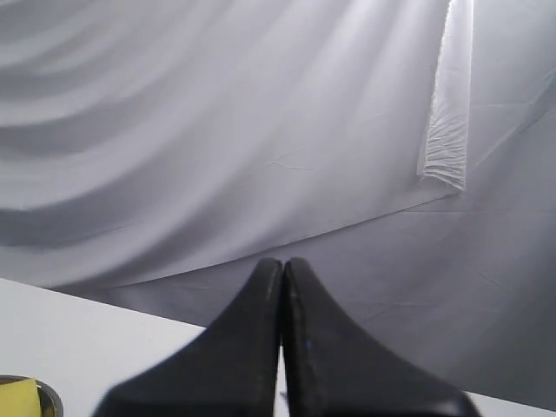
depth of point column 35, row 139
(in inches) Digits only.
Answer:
53.5
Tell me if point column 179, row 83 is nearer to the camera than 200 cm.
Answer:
Yes
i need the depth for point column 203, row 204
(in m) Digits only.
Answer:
1.248
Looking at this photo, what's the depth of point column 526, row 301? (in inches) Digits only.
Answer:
41.0
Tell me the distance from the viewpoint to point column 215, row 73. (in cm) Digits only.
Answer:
119.0
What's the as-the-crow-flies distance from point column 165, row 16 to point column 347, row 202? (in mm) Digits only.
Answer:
711
